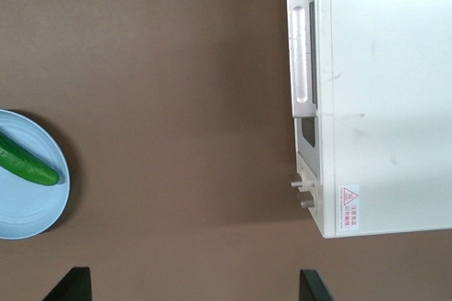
How big is the gap between the gripper tips and the handle in m?
0.281 m
How big is the gap between the gripper tips and the oven in m?
0.316 m
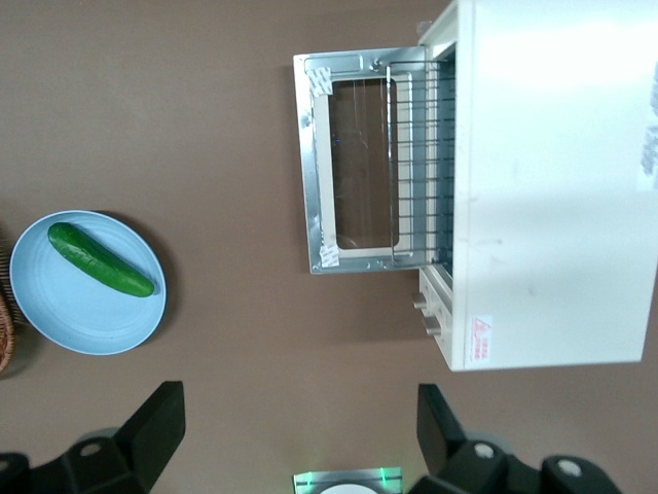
How big is the gap between the gripper tips and the oven located at (545,185) in m?
0.310 m
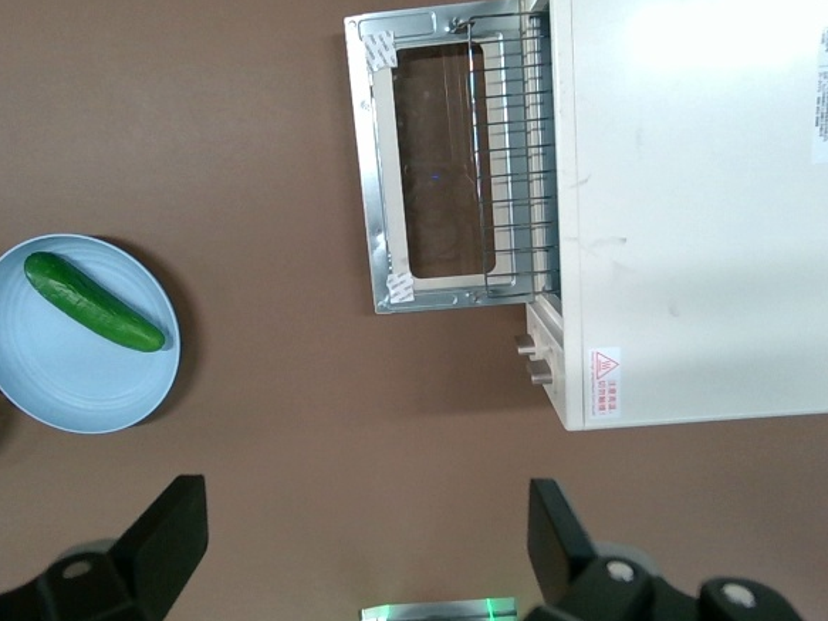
How big is the gap between the gripper tips and the oven located at (698,175) in m?
0.318 m
